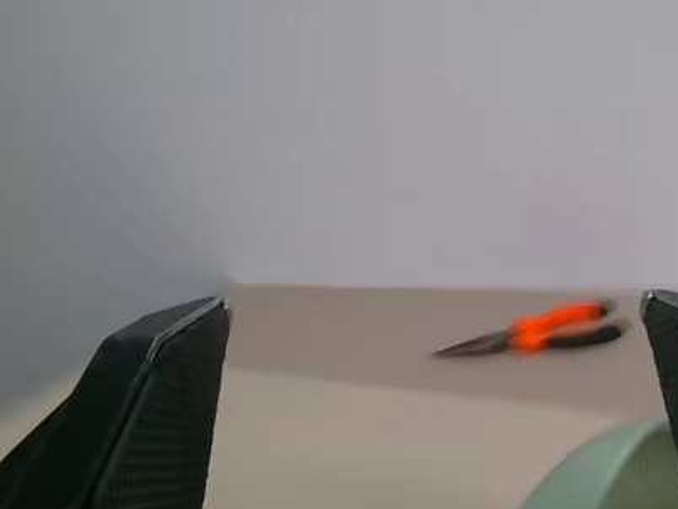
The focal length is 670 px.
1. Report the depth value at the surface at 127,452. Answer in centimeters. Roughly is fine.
6 cm
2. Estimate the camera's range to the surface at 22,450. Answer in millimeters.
62 mm
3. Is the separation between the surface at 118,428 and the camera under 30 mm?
No
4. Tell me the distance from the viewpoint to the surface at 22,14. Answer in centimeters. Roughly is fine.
88 cm
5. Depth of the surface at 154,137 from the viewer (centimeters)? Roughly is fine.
86 cm
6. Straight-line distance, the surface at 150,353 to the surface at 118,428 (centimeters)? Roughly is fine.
1 cm
